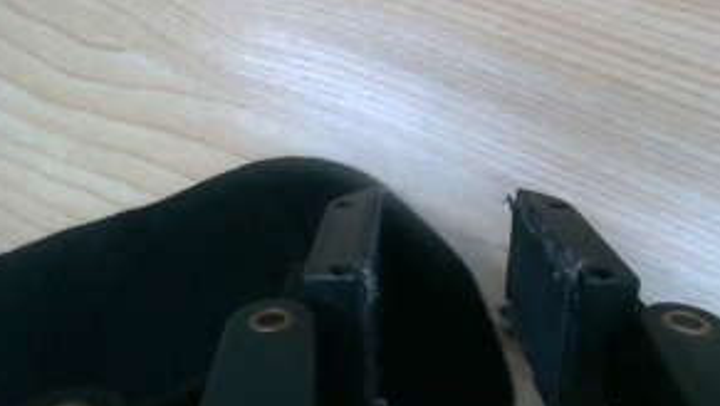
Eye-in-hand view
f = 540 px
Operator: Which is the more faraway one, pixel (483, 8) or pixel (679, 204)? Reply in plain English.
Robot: Pixel (483, 8).
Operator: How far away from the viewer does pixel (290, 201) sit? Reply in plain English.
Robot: Somewhere near 108 mm.
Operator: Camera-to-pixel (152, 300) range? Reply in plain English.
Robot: It's 104 mm away.
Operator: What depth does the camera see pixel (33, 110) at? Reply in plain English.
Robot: It's about 146 mm away.
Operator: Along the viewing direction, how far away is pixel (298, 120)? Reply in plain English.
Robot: 134 mm, roughly.
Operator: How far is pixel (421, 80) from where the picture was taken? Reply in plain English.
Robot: About 133 mm.
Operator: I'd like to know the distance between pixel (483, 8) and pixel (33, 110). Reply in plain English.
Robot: I get 121 mm.
